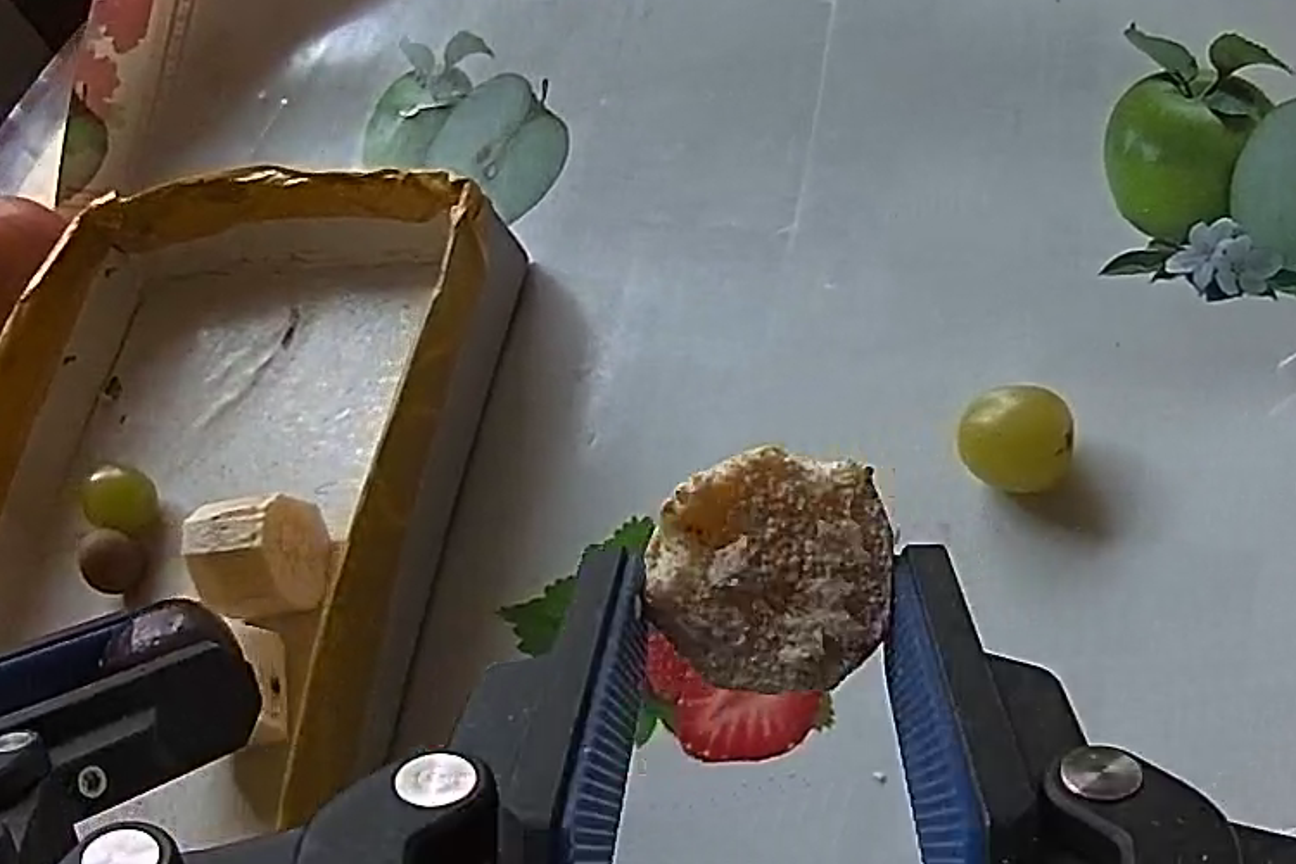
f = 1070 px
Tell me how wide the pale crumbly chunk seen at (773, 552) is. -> 28 millimetres.
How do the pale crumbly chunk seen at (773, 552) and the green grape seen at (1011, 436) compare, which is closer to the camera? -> The pale crumbly chunk.
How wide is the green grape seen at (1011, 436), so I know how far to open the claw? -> 26 millimetres.
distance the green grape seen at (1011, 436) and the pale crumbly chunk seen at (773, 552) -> 119 millimetres.
